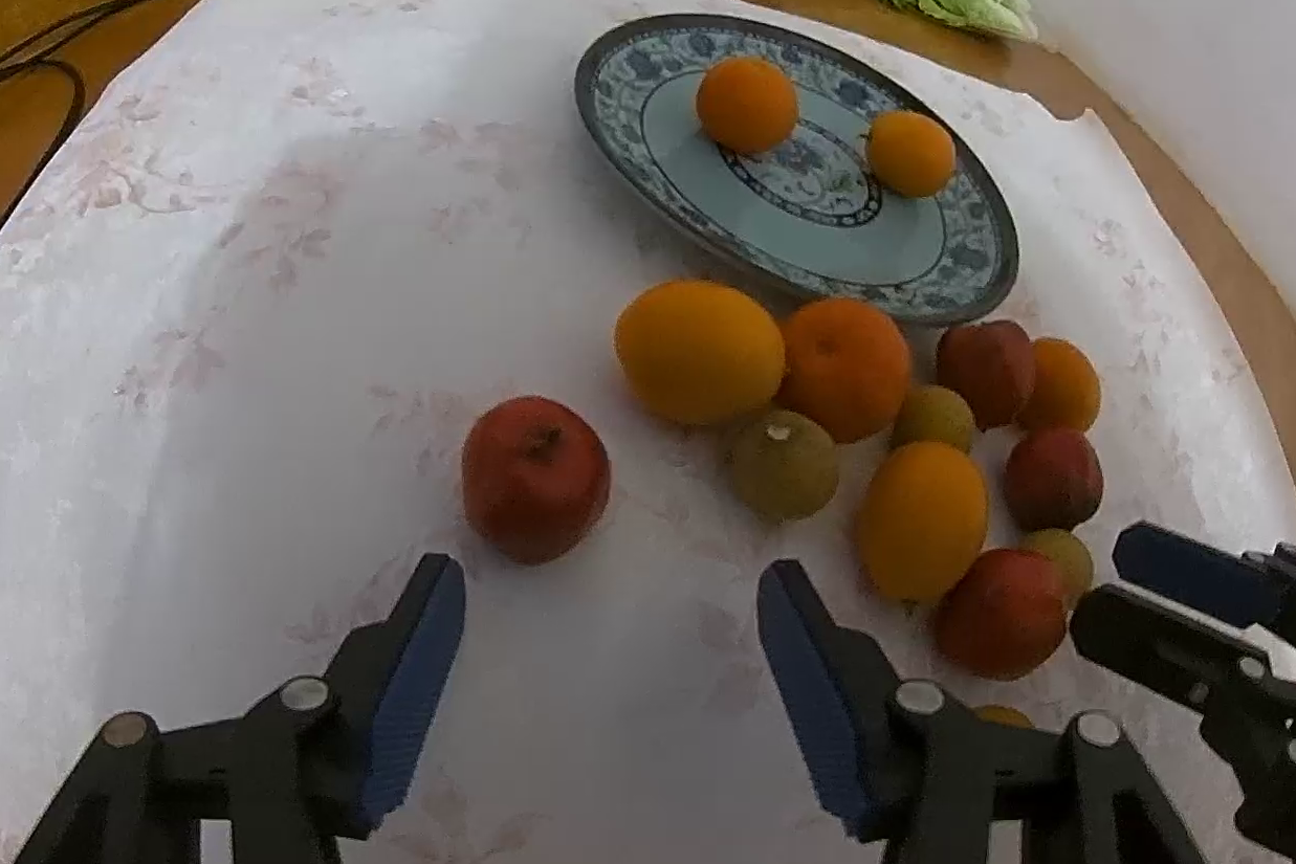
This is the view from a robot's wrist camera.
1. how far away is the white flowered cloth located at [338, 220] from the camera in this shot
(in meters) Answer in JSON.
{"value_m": 0.170}
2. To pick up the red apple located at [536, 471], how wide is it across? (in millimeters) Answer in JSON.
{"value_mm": 29}
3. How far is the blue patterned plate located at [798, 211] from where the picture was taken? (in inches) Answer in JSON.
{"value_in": 8.0}
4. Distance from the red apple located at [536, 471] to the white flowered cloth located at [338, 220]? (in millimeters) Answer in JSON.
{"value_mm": 108}
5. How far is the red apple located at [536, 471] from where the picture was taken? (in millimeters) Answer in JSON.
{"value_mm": 114}
